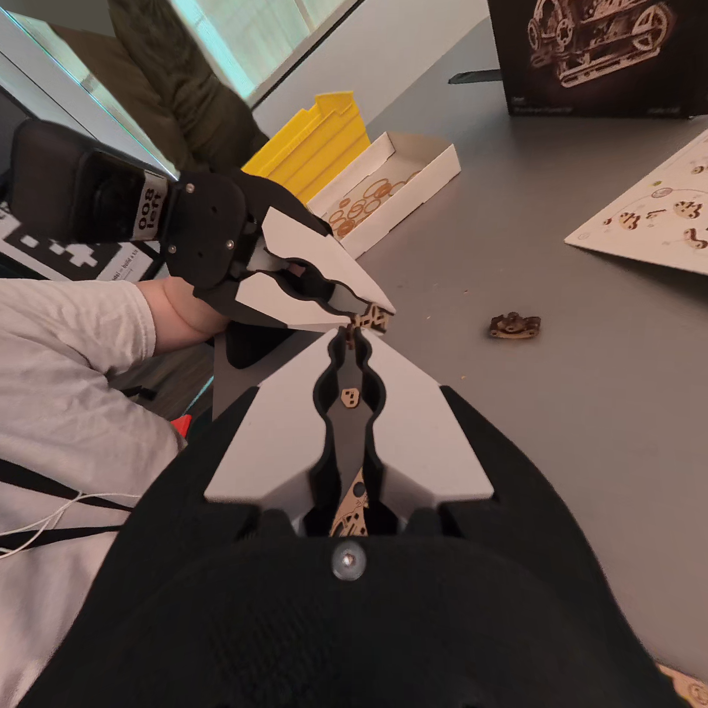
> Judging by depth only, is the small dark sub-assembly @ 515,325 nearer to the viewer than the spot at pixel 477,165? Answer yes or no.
yes
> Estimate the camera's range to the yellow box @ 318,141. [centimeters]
Maybe 43.9 centimeters.
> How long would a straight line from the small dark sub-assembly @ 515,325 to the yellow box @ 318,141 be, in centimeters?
Estimated: 41.2 centimeters.
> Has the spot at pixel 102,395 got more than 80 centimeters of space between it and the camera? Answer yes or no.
no
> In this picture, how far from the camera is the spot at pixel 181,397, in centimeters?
Somewhere near 205.2 centimeters.
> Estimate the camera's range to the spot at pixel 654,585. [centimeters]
12.4 centimeters, roughly.
